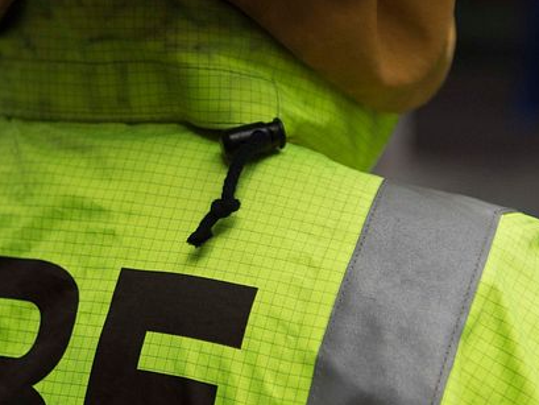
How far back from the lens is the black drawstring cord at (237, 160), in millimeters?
1038 mm
